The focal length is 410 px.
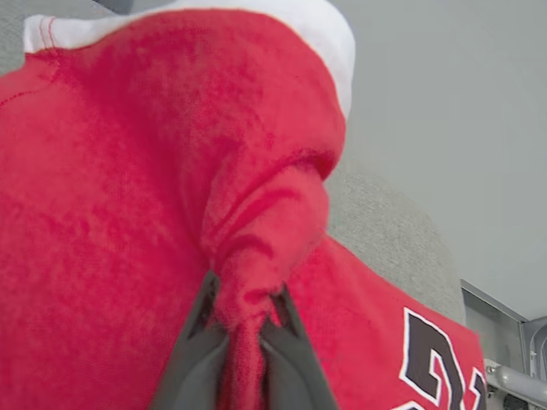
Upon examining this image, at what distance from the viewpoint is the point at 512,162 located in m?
0.576

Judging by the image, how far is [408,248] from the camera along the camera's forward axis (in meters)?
0.335

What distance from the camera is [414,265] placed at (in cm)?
33.0

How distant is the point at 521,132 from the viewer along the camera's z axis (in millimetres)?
544

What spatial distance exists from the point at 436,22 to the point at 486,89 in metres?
0.104

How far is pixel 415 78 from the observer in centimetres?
52.4

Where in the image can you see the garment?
(38,240)

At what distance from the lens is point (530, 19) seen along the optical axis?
0.451 metres

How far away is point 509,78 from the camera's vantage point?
50.0 cm

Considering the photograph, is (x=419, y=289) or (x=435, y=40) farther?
(x=435, y=40)

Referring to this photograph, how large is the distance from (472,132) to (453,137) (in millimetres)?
22

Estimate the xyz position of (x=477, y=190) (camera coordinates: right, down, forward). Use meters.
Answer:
(0.293, -0.020, 0.621)

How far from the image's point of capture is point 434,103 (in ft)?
1.779

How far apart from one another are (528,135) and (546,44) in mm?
119

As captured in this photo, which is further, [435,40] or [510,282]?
[510,282]

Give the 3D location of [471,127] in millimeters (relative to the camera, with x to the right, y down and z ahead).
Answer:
(250, -98, 553)

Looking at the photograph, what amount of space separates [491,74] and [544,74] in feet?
0.178
